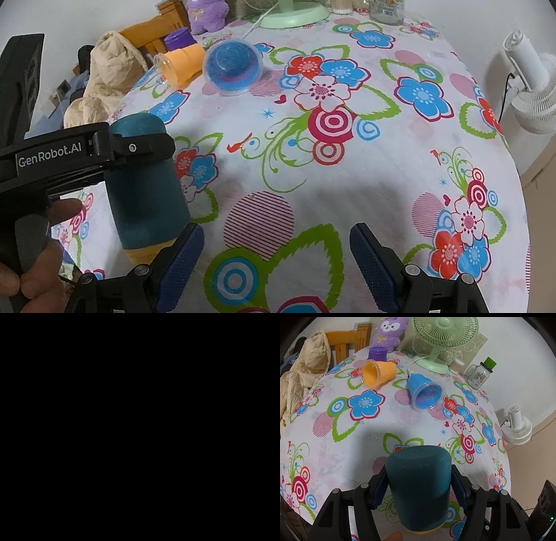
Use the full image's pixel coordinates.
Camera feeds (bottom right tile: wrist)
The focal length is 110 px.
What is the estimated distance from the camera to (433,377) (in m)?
0.344

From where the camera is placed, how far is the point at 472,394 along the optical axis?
39.8 cm

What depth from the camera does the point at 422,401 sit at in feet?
0.831

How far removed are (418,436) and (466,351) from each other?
0.539m

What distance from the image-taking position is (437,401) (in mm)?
244

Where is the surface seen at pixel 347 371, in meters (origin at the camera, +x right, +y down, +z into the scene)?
(-0.227, -0.208, 0.231)

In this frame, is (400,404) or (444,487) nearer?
(444,487)

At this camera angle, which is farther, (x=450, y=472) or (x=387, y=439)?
(x=387, y=439)

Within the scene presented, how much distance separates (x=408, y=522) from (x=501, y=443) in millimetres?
403

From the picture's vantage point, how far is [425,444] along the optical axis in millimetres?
206

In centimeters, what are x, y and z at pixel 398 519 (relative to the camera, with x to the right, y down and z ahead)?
(-3.3, 12.9, 12.9)

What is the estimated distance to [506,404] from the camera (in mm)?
601

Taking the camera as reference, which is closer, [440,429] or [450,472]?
[450,472]

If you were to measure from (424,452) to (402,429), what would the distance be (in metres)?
0.121

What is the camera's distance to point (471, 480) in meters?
0.202

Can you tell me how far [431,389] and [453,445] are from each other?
0.469 ft

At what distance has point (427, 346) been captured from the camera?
39.4 centimetres
